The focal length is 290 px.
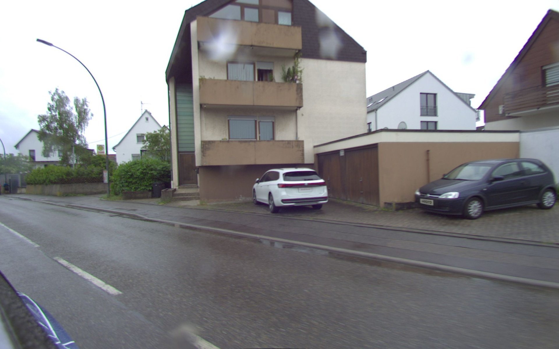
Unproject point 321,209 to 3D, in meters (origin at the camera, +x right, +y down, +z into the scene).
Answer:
(1.45, 1.08, 9.01)

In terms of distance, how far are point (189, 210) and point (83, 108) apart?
4215cm

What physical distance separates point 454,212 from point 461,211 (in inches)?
6.5

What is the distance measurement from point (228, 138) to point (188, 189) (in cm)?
639

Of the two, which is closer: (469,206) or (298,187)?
(469,206)

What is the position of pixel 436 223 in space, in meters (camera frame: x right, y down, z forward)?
(4.20, 1.27, 7.56)

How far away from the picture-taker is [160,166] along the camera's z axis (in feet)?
73.3

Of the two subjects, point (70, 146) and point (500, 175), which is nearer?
point (500, 175)

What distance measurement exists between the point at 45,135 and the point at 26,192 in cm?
1237

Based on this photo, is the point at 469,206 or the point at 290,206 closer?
the point at 469,206

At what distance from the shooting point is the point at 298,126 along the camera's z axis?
15.0 metres

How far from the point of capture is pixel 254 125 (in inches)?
591

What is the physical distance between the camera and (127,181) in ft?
60.6

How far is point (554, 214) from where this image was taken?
718cm

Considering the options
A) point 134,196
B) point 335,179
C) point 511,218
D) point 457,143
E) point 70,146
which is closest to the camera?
point 511,218

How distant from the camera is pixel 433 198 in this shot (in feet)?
25.5

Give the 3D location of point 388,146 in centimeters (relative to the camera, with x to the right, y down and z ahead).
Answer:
(370, -85, 948)

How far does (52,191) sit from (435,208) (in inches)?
1259

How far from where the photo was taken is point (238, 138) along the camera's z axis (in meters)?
14.8

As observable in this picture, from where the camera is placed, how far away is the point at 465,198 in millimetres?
7139

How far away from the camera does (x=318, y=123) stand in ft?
49.8

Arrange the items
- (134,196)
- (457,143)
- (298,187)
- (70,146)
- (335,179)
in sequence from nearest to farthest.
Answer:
(298,187)
(457,143)
(335,179)
(134,196)
(70,146)

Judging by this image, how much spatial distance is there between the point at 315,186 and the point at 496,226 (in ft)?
15.1
